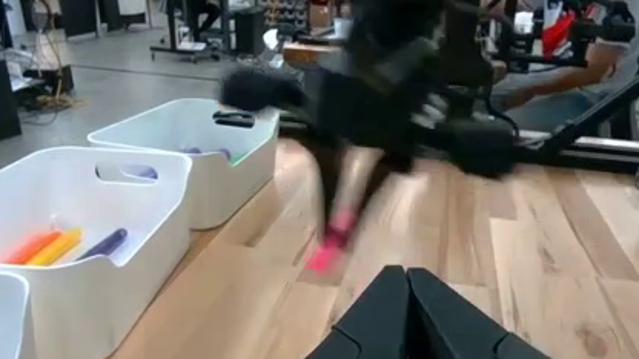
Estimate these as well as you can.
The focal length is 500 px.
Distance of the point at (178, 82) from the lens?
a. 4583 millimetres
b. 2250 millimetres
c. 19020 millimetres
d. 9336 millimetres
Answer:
a
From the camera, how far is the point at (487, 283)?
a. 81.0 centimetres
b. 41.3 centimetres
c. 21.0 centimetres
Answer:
b
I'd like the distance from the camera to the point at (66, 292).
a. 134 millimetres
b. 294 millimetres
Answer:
b
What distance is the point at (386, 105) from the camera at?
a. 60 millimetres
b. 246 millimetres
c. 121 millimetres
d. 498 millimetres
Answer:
b
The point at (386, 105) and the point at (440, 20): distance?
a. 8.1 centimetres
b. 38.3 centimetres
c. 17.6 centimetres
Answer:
a
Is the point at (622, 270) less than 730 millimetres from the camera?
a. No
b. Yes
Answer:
b
